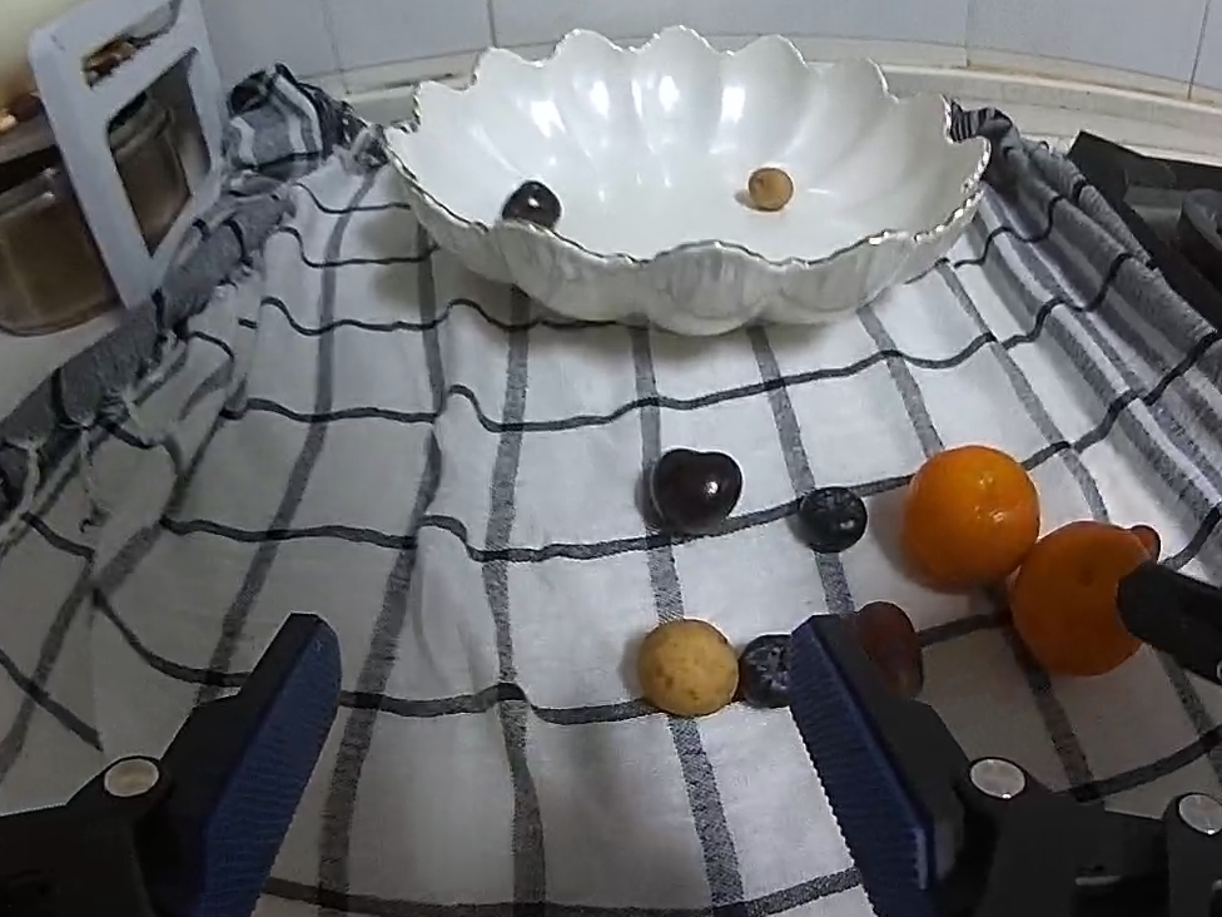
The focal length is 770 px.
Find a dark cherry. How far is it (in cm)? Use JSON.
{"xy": [693, 485], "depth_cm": 23.6}
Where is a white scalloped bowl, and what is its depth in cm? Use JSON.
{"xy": [650, 140], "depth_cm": 43.7}
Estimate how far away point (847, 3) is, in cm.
44.3
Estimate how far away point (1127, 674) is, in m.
0.186
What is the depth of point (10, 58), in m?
0.288
